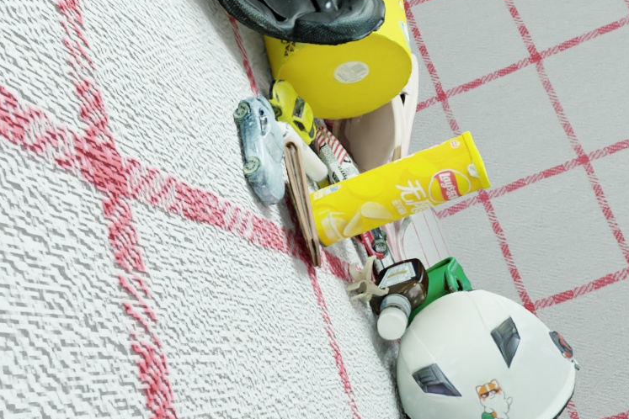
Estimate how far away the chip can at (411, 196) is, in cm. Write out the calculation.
Opposite edges: (314, 219), (481, 157)
True size across the view ~ 21.3 cm
Size in pixels = sqrt((481 - 314)**2 + (219 - 157)**2) = 178 px
Focal length ~ 770 px
Depth = focal length * true size / size in pixels = 770 * 21.3 / 178 = 92.1 cm
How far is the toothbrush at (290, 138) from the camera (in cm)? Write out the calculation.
Opposite edges: (250, 103), (319, 182)
True size across the view ~ 12.4 cm
Size in pixels = sqrt((319 - 250)**2 + (182 - 103)**2) = 105 px
Depth = focal length * true size / size in pixels = 770 * 12.4 / 105 = 90.9 cm
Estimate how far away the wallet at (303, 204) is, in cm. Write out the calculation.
Opposite edges: (290, 141), (314, 266)
True size across the view ~ 13.6 cm
Size in pixels = sqrt((314 - 290)**2 + (266 - 141)**2) = 127 px
Depth = focal length * true size / size in pixels = 770 * 13.6 / 127 = 82.5 cm
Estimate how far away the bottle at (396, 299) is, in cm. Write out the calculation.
Opposite edges: (421, 262), (377, 332)
True size across the view ~ 11.3 cm
Size in pixels = sqrt((421 - 377)**2 + (332 - 262)**2) = 83 px
Depth = focal length * true size / size in pixels = 770 * 11.3 / 83 = 104.8 cm
